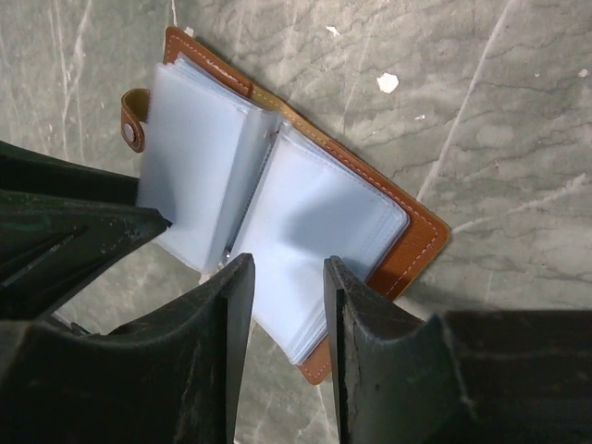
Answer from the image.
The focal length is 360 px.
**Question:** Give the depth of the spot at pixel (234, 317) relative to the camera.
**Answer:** 11.2 centimeters

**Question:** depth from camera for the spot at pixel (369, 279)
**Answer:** 14.5 centimeters

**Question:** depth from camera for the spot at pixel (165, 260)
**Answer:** 24.9 centimeters

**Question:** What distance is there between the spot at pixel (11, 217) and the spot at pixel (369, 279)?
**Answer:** 14.6 centimeters

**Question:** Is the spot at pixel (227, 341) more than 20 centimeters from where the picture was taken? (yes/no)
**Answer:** no

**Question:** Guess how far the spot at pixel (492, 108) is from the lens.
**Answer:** 11.0 centimeters

